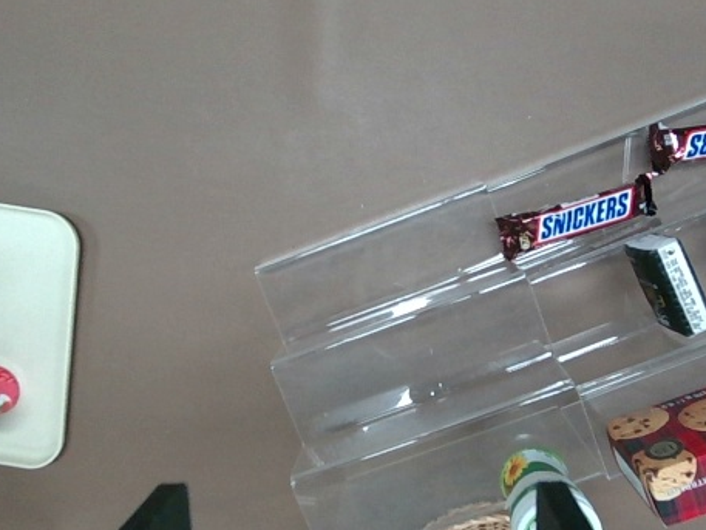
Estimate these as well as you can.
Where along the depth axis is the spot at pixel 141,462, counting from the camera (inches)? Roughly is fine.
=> 24in.
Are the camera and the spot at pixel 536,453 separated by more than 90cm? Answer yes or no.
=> No.
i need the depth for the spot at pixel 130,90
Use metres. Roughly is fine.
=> 0.58m.
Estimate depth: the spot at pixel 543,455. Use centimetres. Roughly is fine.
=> 40cm.
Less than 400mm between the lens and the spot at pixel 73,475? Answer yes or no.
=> No.
